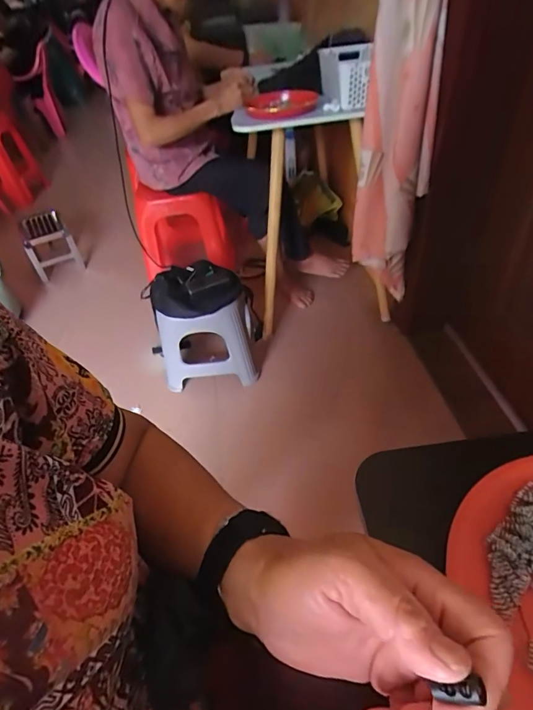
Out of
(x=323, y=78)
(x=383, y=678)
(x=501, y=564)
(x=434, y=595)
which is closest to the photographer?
(x=434, y=595)

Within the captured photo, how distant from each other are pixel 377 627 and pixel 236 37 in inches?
106.33

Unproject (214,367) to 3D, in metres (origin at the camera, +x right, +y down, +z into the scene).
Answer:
(-0.168, 0.039, 1.356)

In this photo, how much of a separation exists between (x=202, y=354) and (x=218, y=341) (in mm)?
118

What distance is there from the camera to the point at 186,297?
123.0cm

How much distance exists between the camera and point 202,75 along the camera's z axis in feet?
5.195

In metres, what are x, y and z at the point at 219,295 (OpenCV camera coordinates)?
(-0.141, -0.176, 1.247)

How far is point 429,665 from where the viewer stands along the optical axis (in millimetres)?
161

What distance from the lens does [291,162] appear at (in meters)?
2.163

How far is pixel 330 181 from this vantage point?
1.899 meters

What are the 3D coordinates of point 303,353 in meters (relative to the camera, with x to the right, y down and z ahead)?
(0.174, -0.007, 1.938)

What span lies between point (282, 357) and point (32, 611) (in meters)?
1.824

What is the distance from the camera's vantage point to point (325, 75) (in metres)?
1.237

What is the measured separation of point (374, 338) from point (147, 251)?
3.128 feet

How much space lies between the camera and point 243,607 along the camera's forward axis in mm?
224

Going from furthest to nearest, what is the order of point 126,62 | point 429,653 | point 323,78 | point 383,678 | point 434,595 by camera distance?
point 323,78
point 126,62
point 383,678
point 434,595
point 429,653

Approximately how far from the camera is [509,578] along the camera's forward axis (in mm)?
256

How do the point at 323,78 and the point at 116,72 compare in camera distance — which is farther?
the point at 323,78

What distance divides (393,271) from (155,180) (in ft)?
2.727

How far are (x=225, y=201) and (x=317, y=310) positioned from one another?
23.19 inches

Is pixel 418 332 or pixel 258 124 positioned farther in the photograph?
pixel 418 332

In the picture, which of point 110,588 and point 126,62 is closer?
point 110,588

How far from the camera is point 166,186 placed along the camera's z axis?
136.4 centimetres
